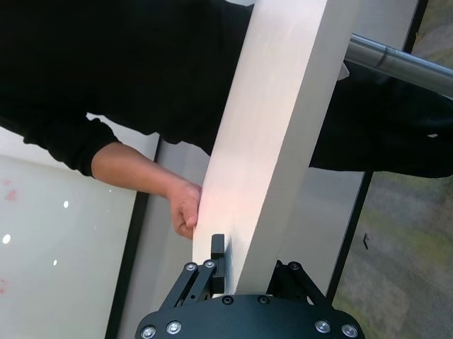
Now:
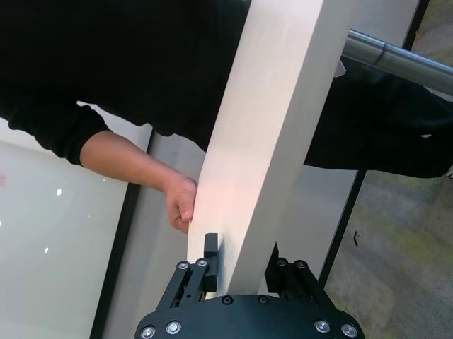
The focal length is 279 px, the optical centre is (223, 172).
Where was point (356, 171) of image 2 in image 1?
[363, 174]
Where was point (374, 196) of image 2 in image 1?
[382, 198]
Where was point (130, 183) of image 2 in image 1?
[139, 192]
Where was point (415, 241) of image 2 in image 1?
[426, 243]
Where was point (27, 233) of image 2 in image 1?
[37, 245]
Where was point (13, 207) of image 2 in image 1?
[22, 219]
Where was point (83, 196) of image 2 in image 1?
[91, 207]
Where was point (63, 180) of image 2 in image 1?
[71, 192]
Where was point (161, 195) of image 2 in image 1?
[167, 202]
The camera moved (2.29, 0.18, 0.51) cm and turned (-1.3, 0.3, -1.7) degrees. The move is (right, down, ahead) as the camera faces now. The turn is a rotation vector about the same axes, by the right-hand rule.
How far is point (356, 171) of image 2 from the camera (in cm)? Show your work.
Match in image 1: (363, 174)
Lens distortion: small
Corrected for the turn = (363, 174) rotated by (1.3, -0.3, 1.7) degrees = (361, 172)
Disparity in x = 361 - 356 = 5 px, too small to triangulate
Estimated depth: about 124.2 cm
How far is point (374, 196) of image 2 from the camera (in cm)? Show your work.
Match in image 1: (382, 198)
Lens distortion: small
Corrected for the turn = (382, 198) rotated by (1.3, -0.3, 1.7) degrees = (379, 196)
Disparity in x = 379 - 374 = 5 px, too small to triangulate
Estimated depth: about 109.7 cm
